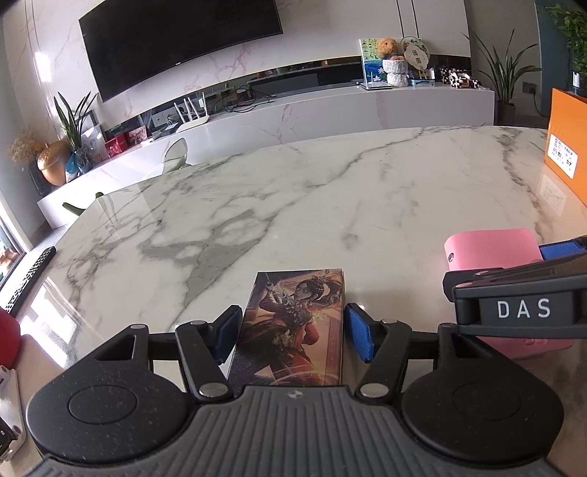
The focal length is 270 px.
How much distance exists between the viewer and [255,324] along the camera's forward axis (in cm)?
13.1

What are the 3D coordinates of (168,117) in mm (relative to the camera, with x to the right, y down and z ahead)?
(-789, -801, 1454)

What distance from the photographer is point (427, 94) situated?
3.833 feet

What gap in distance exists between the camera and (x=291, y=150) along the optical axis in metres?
0.40

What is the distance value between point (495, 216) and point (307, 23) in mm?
1527

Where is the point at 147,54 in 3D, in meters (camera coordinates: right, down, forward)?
(-0.843, -1.086, 1.111)

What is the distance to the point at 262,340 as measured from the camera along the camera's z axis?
4.87 inches

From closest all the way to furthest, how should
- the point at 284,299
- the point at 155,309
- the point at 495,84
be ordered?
the point at 284,299 → the point at 155,309 → the point at 495,84

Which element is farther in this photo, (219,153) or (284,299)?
(219,153)

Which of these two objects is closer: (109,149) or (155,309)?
(155,309)

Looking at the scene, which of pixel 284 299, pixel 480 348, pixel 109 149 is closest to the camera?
pixel 480 348

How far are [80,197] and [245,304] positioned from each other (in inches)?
79.31

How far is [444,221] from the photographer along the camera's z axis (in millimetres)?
213

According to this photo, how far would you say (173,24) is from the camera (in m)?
1.01

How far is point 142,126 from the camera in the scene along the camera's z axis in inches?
58.99

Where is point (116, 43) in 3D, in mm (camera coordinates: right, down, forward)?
(-1053, -1192, 1018)

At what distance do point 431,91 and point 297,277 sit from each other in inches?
58.58

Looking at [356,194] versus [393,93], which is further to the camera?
[393,93]

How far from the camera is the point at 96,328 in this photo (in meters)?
0.20

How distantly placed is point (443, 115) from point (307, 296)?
155.4 cm

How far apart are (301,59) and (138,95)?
1.05 metres

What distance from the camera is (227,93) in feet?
4.59

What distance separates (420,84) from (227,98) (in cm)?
110.6
